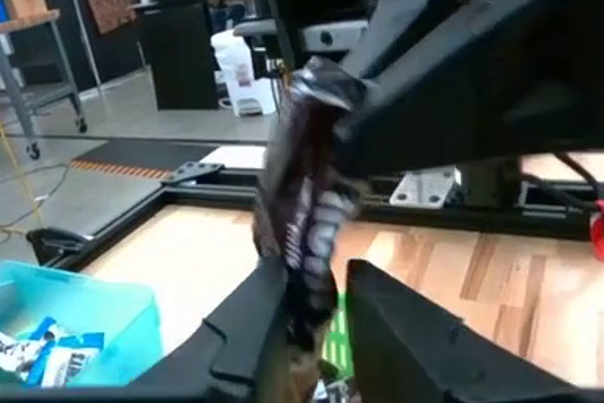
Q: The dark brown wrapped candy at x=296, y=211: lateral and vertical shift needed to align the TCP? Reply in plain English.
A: Shift it 0.2 inches left and 0.7 inches up.
